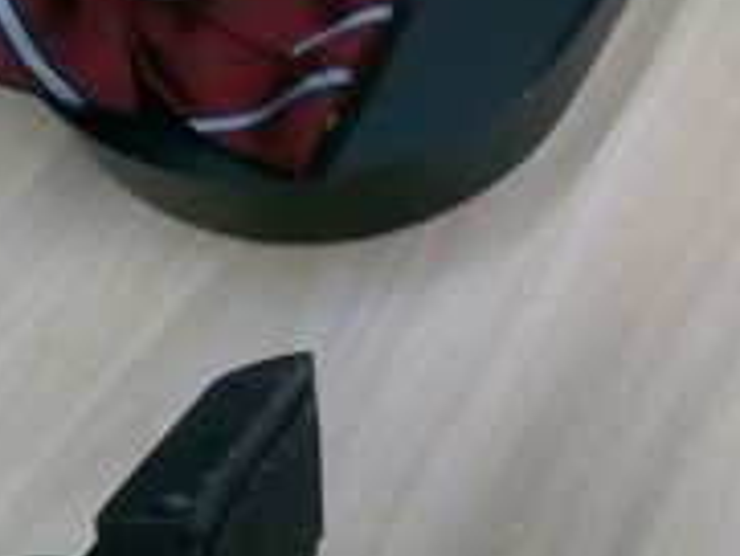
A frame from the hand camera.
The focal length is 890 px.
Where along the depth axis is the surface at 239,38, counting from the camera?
24.4 cm
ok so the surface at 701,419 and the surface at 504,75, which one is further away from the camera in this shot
The surface at 504,75
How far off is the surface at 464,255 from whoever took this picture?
21.6 cm
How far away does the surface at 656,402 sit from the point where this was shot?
19.4 cm
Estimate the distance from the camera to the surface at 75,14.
21.4 cm
